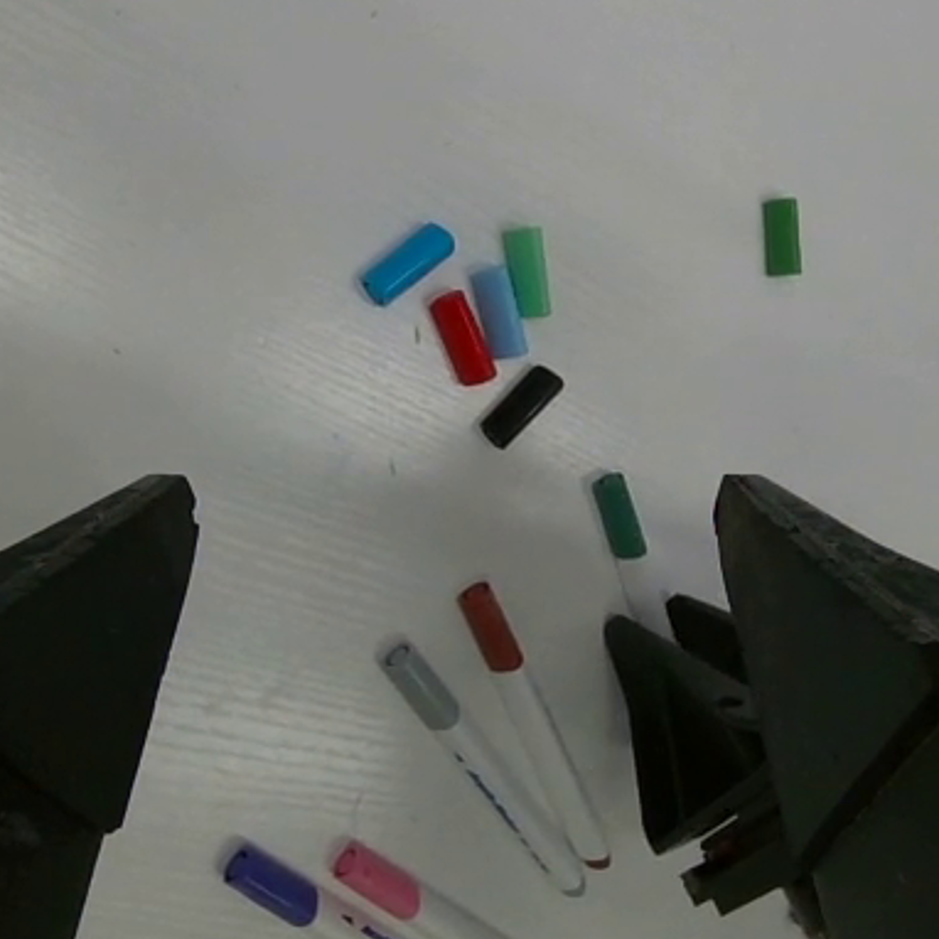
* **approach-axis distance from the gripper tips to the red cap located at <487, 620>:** 0.061m
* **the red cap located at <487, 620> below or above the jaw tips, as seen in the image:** below
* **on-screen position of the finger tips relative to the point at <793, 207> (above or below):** below
